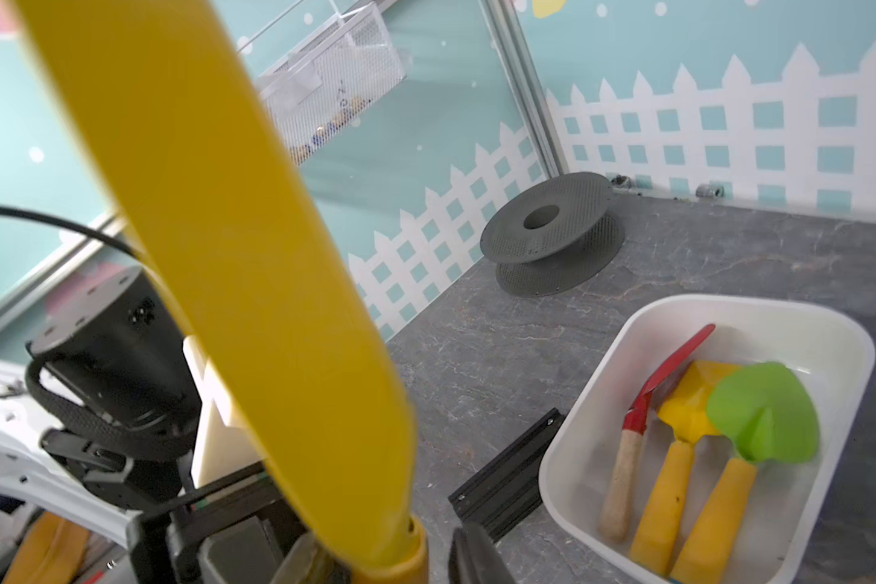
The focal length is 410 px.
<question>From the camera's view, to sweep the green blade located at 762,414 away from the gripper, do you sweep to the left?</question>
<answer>No</answer>
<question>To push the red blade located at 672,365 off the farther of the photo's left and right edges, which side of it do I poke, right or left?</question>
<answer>Right</answer>
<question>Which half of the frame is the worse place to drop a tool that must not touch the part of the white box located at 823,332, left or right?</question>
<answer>Right</answer>
